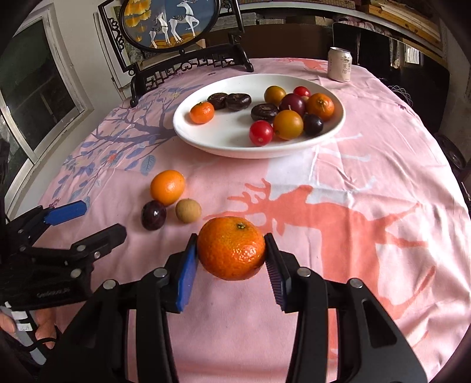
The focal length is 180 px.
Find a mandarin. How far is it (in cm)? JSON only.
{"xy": [231, 248], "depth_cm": 9.7}
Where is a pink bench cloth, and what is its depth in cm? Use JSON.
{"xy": [367, 235], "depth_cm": 12.7}
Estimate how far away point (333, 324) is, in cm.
9.3
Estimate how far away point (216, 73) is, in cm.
47.6
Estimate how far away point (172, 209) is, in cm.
18.6
